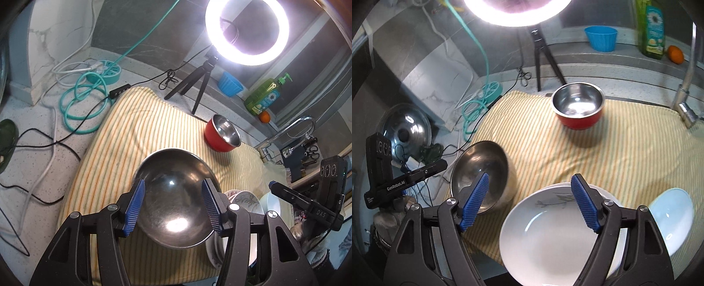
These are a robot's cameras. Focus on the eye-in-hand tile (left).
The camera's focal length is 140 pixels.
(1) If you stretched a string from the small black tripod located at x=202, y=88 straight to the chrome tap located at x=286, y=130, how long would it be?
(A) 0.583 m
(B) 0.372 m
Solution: B
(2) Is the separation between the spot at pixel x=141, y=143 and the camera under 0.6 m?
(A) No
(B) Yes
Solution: B
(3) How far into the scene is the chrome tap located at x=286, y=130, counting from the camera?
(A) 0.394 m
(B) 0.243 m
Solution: A
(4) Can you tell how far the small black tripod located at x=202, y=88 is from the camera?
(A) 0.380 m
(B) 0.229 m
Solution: A
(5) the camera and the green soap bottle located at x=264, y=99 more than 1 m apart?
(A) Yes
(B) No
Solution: B
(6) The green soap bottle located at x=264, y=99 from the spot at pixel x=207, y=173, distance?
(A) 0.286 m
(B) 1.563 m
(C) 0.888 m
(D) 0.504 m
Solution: D
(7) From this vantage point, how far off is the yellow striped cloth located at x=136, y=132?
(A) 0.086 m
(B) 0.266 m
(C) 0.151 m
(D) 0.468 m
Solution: B
